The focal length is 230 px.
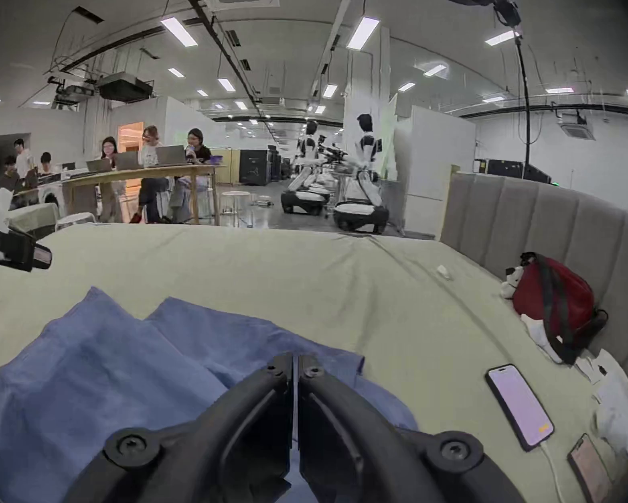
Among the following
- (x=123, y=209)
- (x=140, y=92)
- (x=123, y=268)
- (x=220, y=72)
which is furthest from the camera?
(x=220, y=72)

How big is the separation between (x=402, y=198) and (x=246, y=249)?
2.774 meters

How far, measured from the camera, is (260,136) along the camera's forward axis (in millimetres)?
7558

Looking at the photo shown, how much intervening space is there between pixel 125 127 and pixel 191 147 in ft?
19.481

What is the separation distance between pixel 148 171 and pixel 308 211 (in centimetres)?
246.4

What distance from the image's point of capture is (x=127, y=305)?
0.334m

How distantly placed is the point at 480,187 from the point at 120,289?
1176 millimetres

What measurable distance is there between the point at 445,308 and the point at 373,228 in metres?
2.437

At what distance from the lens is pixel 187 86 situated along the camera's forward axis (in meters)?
6.158

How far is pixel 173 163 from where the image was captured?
1.744m

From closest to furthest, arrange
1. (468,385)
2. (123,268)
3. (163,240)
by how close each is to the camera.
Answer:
(468,385) → (123,268) → (163,240)

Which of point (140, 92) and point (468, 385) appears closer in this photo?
point (468, 385)

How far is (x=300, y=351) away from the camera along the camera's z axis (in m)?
0.297

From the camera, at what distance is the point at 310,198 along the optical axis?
3507mm

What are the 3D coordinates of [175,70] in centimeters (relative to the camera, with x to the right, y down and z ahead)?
(-465.7, -635.9, 525.2)

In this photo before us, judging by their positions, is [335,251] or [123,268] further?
[335,251]

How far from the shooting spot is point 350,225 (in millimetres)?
2803

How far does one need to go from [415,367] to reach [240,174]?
26.797 ft

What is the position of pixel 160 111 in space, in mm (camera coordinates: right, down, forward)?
(-4352, -4083, 4750)

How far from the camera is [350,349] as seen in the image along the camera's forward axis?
0.326 meters

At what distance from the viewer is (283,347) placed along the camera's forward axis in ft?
1.000

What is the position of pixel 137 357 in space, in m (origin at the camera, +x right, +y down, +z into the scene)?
(-0.236, 0.144, 0.223)
